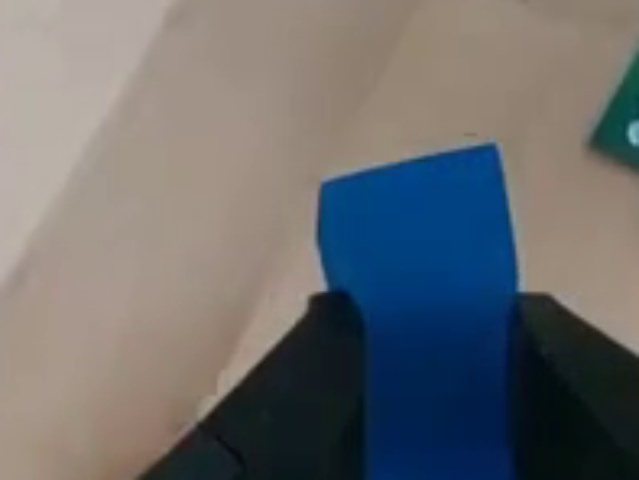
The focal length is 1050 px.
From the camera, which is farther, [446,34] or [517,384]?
[446,34]

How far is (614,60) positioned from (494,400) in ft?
0.374

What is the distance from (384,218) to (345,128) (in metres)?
0.098

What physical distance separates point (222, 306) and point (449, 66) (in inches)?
2.54

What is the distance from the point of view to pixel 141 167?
204 mm

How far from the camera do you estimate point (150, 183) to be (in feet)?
0.664

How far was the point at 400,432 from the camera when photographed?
0.109 m

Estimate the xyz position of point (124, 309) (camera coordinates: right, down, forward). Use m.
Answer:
(-0.036, 0.012, 0.193)

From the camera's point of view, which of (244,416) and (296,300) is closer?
(244,416)

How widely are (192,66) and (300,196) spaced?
37mm

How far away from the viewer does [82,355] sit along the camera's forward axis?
19.1 cm

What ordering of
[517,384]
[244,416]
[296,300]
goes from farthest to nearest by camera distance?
[296,300]
[517,384]
[244,416]

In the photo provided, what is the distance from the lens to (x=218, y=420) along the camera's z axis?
0.077 m

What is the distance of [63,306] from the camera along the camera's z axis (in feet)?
0.640

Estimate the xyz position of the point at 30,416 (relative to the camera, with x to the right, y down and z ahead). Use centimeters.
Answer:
(-5.1, 3.1, 18.8)

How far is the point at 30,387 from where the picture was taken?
0.190m

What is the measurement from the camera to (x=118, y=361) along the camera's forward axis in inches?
7.47
